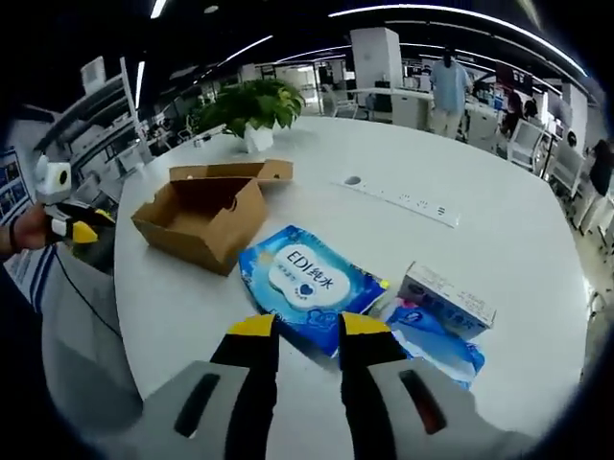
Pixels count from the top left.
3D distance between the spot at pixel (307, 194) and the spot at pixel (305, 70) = 614cm
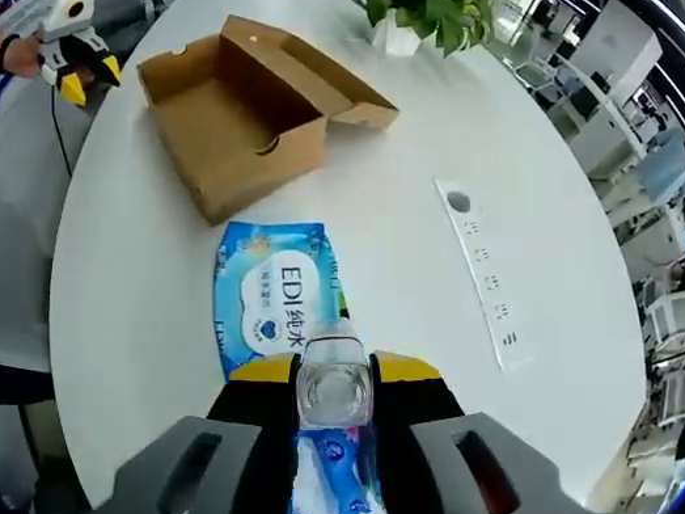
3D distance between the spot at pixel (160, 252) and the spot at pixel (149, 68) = 30cm
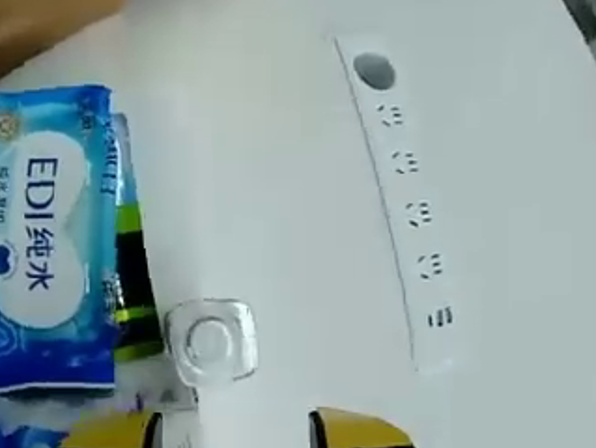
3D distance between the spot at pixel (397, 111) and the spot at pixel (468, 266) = 14cm
